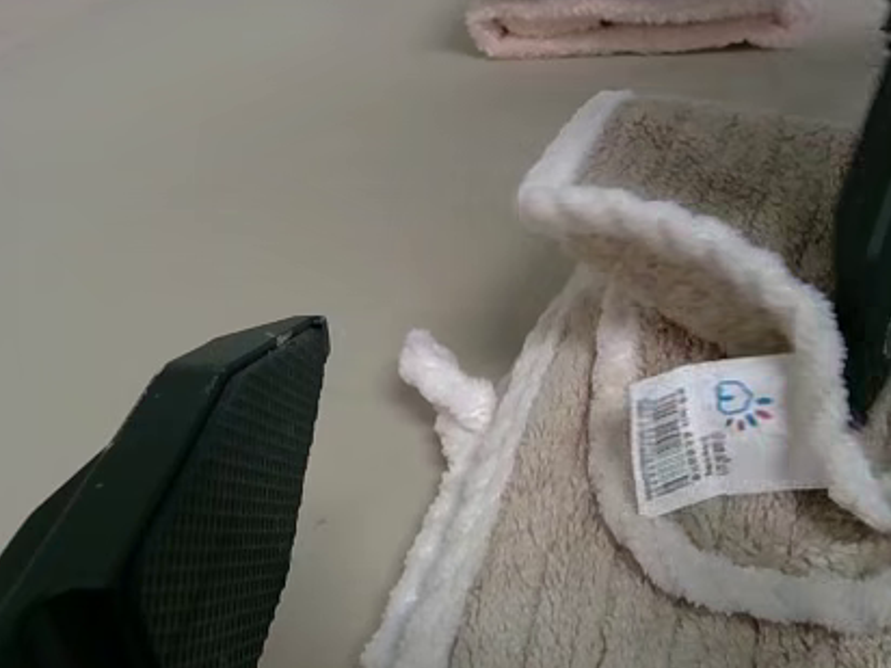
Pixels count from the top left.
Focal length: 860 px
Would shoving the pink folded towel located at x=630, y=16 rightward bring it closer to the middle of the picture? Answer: no
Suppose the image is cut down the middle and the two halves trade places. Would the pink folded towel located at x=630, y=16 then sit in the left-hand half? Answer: yes
